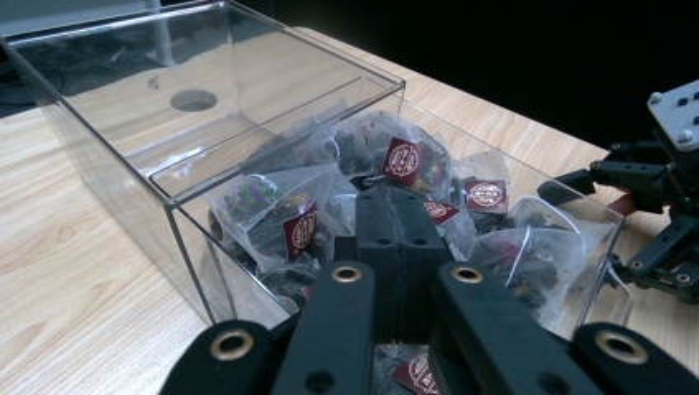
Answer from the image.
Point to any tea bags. (272, 204)
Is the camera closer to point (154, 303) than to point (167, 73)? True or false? True.
